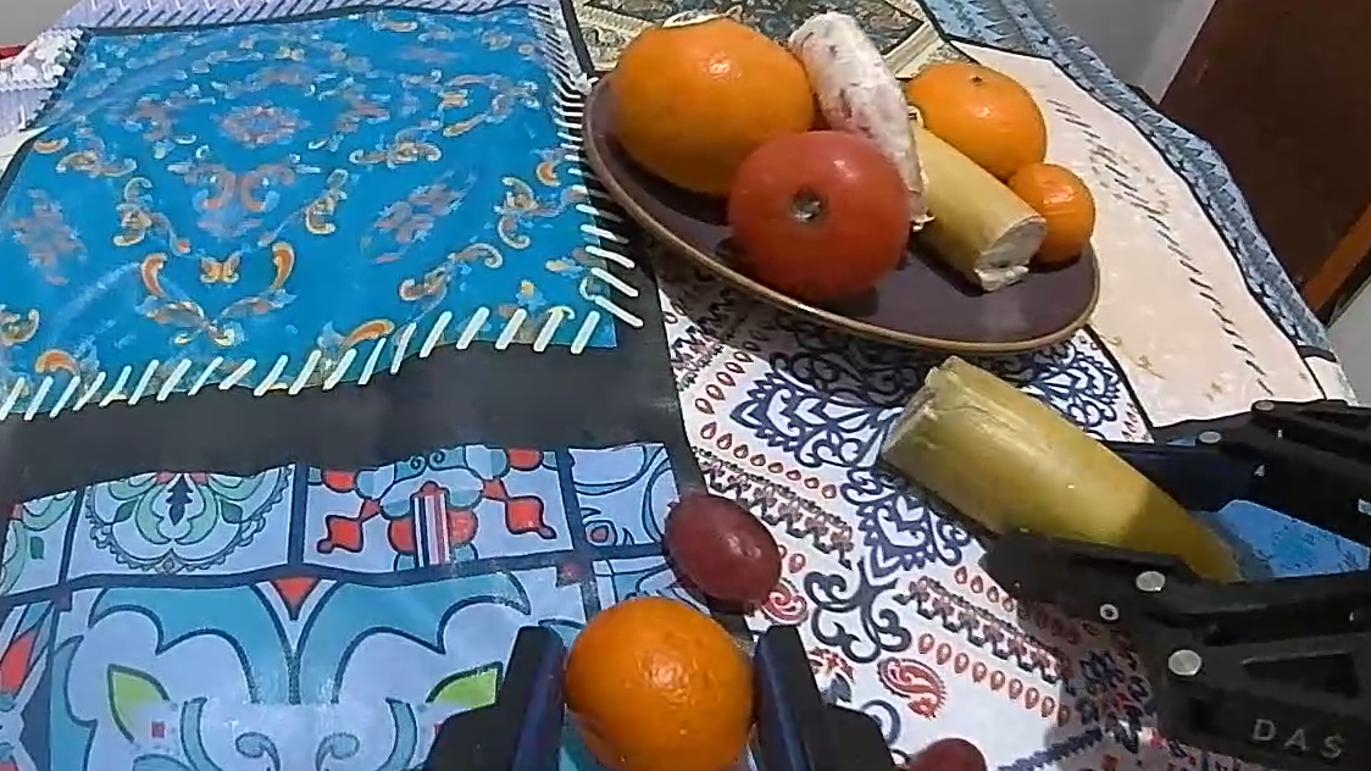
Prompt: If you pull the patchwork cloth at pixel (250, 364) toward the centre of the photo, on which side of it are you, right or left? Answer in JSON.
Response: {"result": "right"}

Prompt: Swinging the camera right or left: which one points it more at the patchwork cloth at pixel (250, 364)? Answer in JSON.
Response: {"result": "left"}

